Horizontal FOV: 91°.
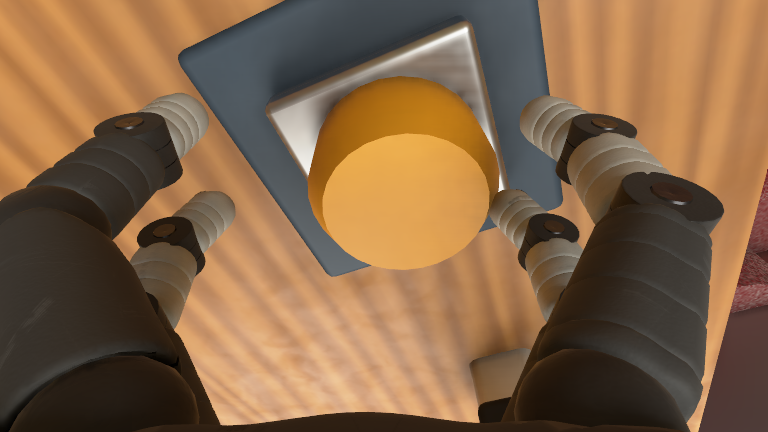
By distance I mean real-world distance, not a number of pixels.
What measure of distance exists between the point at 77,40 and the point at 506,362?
12.67 inches

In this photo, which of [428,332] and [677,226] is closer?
[677,226]

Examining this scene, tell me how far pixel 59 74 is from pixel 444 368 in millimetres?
307

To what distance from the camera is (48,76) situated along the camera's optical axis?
163 millimetres

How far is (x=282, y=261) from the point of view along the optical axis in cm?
23.4

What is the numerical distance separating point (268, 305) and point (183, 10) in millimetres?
180

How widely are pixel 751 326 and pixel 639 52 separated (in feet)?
3.414

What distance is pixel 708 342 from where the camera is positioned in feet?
0.990

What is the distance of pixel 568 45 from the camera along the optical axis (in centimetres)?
16.2

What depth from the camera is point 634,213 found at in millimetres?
69

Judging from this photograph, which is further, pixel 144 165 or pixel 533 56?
pixel 533 56

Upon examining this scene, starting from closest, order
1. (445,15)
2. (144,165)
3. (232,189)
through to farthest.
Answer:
(144,165) < (445,15) < (232,189)

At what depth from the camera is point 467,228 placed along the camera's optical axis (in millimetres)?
147

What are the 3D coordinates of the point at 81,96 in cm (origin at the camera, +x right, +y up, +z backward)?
(-13.6, 5.4, -16.9)

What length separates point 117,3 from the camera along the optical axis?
148mm

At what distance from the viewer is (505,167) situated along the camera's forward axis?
19.4cm

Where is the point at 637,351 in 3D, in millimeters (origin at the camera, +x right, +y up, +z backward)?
(31, -17, -46)

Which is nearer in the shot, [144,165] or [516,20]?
[144,165]

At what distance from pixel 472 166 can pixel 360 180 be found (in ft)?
0.129

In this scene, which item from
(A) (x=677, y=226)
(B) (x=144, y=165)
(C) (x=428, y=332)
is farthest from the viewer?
(C) (x=428, y=332)

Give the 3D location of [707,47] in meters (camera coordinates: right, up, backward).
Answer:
(0.141, 0.074, -0.164)

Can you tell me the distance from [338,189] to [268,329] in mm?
181

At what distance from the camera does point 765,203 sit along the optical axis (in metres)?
0.867
